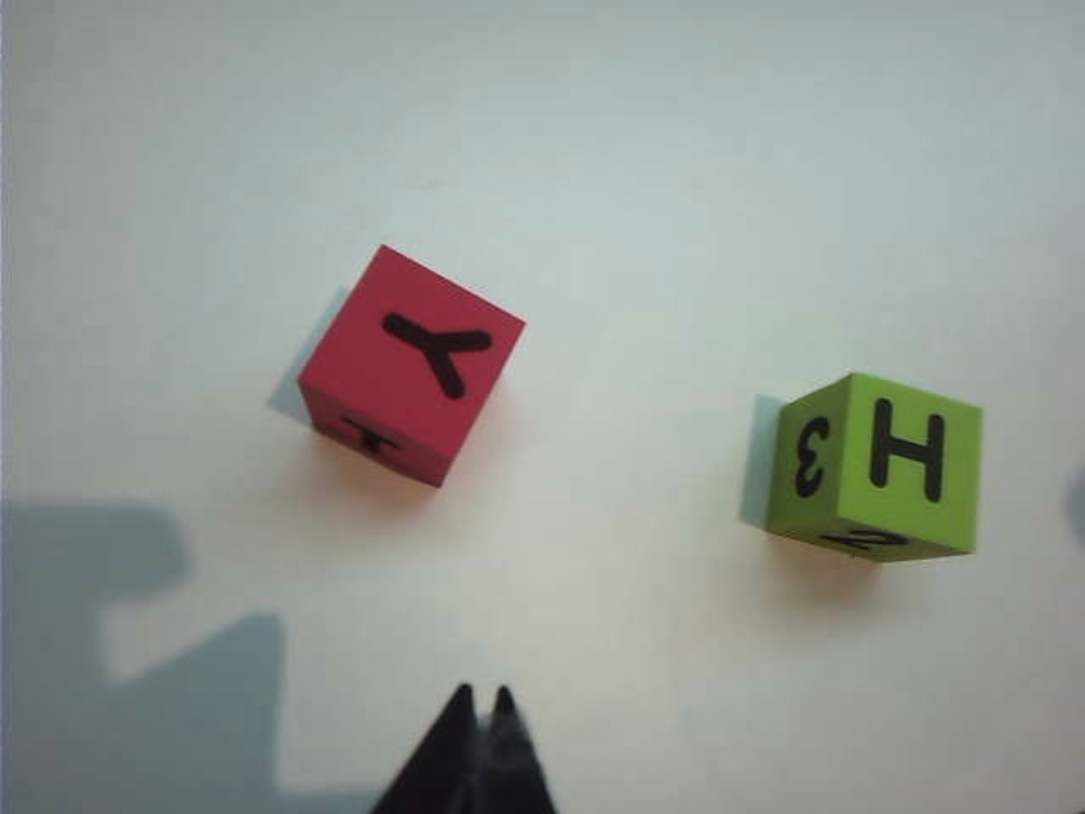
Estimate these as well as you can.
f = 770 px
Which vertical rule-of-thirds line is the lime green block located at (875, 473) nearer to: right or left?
Right.

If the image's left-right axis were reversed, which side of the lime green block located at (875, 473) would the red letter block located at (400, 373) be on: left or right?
Right.

